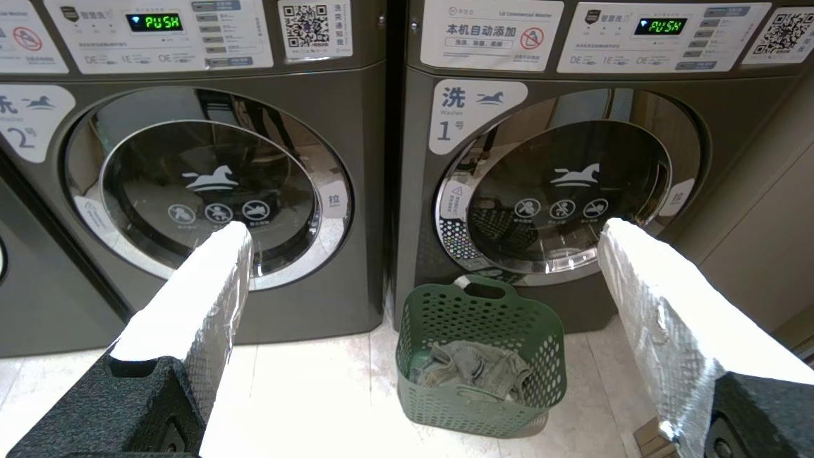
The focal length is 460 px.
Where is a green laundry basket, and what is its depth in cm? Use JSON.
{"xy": [508, 322], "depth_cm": 120.0}
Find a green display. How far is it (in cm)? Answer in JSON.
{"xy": [652, 25], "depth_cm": 65.9}
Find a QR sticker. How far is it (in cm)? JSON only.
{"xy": [317, 36], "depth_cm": 68.2}
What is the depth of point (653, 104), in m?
0.777
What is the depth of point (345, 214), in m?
0.983
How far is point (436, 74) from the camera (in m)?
0.726
